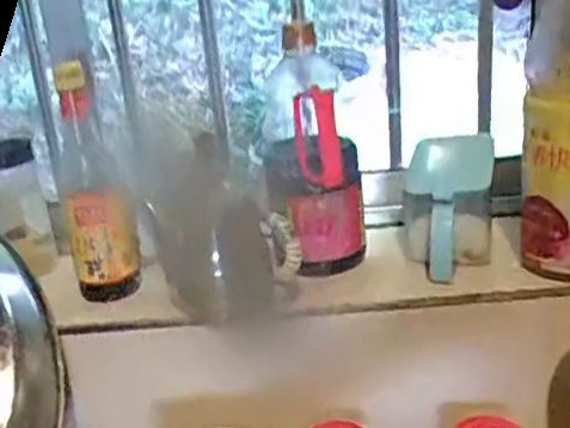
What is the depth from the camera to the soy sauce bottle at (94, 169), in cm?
72.8
